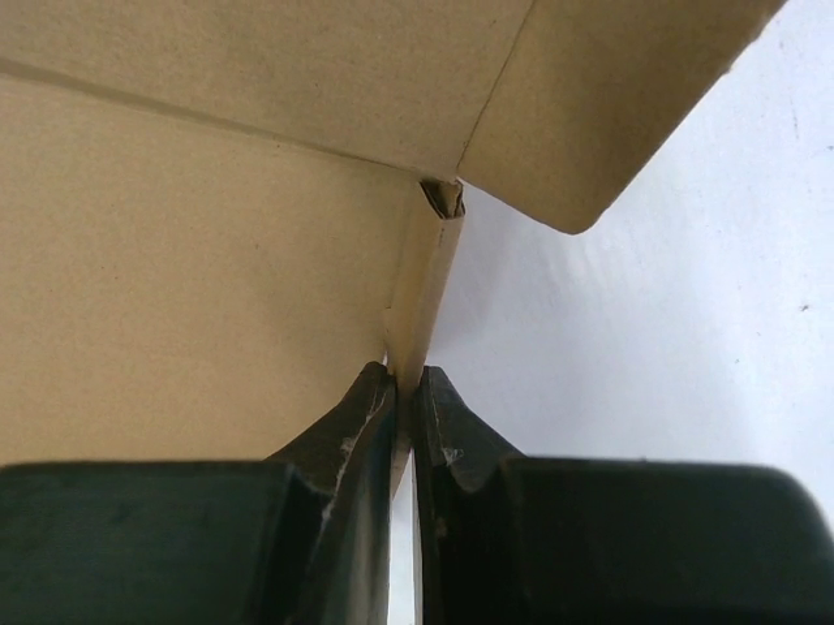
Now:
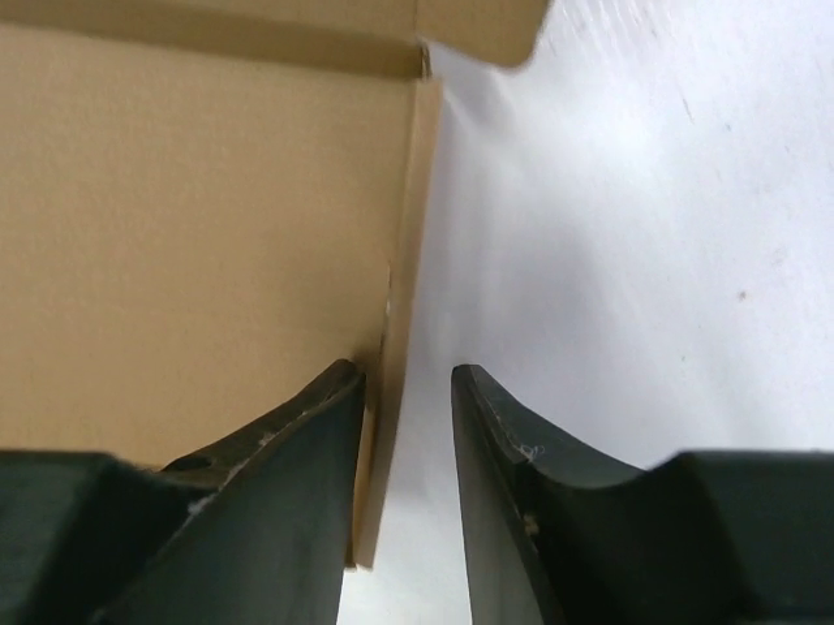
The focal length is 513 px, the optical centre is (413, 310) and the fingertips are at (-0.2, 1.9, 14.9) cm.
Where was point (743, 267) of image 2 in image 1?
[810, 283]
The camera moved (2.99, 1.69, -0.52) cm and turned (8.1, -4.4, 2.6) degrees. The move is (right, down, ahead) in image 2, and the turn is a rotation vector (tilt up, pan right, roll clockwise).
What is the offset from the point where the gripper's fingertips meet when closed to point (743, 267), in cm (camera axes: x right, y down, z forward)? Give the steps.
In image 1: (810, 283)
Lens distortion: small
Without the rotation = (810, 283) rotated by (-8.1, 4.4, -2.6) degrees = (877, 336)
Shift in x = 877 - 743 = 134 px
Pixels from centre = 877 - 413 = 464 px
Depth = (focal length * move right - pixels from centre * move ahead) / shift = (513 * 2.99 - 464 * (-0.52)) / 134 = (1533.87 - (-241.28)) / 134 = 1775.15 / 134 = 13.2 cm
Right of the camera = (x - centre x) * depth / focal length = (743 - 413) * 13.2 / 513 = 8.5 cm
Down from the camera = (y - centre y) * depth / focal length = (267 - 310) * 13.2 / 513 = -1.1 cm
Offset = (right, down, depth) - fingertips = (8.5, -1.1, 13.2) - (-0.2, 1.9, 14.9) = (8.7, -3.0, -1.7) cm
Between the fingers? no
